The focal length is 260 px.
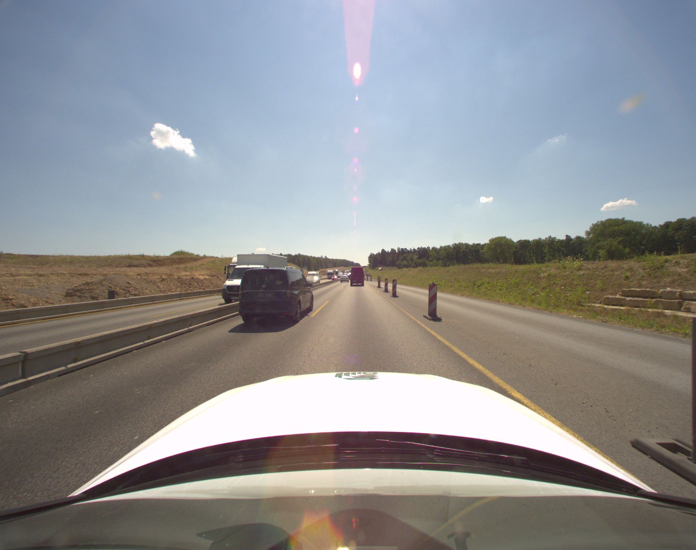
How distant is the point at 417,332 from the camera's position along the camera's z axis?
670cm

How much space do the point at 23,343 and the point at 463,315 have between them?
12273mm

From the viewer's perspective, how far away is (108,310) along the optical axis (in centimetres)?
1230

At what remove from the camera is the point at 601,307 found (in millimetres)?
11375

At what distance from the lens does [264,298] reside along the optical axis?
280 inches

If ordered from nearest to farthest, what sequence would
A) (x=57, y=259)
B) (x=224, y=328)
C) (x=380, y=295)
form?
(x=224, y=328), (x=380, y=295), (x=57, y=259)

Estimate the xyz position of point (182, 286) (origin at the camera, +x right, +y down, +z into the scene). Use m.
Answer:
(-17.20, 1.31, 26.25)

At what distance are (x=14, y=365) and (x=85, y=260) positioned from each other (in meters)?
75.0

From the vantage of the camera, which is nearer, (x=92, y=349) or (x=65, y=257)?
(x=92, y=349)

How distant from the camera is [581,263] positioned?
52.4ft

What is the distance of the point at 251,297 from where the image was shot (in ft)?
22.9

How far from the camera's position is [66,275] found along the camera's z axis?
36.5 metres

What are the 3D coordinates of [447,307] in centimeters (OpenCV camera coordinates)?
(434, 152, 1193)

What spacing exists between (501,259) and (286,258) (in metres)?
20.8

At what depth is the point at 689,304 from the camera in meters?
9.34

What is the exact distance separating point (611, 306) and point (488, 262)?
1625 cm

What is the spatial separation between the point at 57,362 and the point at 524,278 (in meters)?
23.3

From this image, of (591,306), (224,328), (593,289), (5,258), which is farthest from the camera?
(5,258)

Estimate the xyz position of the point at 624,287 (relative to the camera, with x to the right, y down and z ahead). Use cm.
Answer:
(1232, 63, 1181)

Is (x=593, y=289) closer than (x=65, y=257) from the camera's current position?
Yes

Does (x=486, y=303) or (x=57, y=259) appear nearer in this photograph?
(x=486, y=303)

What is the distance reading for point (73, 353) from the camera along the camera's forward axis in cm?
437

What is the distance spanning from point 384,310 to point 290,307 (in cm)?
463
